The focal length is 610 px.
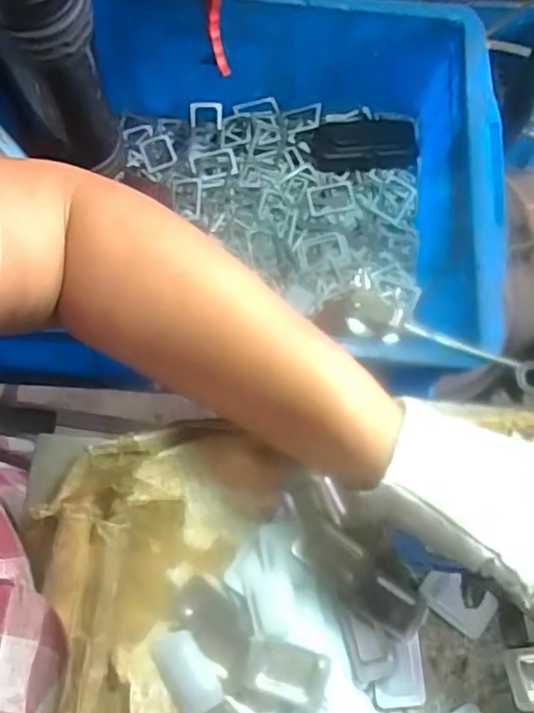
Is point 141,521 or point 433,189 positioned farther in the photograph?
point 433,189

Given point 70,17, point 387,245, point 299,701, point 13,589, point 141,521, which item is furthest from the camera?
point 387,245

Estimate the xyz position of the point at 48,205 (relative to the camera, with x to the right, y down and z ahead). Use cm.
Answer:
(-10.8, -7.2, 30.3)

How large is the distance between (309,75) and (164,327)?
0.460 m

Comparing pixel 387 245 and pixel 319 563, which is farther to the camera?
pixel 387 245

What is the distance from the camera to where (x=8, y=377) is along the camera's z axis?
0.607 m

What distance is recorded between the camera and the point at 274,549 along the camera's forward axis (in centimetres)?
31.1

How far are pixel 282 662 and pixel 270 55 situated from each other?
1.846 feet

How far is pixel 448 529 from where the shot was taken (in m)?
0.243

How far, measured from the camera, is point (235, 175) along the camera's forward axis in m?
0.673

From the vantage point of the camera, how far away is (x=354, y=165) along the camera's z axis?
0.669 meters

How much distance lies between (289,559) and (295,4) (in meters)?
0.499

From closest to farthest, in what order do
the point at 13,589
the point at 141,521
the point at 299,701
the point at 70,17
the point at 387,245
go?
the point at 13,589
the point at 299,701
the point at 141,521
the point at 70,17
the point at 387,245

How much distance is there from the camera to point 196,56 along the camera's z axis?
63.1 cm

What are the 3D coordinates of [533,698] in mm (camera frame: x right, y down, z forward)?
(119, 154, 266)

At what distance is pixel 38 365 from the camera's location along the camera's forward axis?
1.969 feet

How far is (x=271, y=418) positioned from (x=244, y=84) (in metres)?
0.493

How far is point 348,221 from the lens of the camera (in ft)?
2.176

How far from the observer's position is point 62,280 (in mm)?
303

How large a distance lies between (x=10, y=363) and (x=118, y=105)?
12.15 inches

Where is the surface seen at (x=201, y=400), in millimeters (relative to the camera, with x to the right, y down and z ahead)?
(-34, 24, 310)

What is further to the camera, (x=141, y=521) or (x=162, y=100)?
(x=162, y=100)

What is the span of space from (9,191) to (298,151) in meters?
0.433
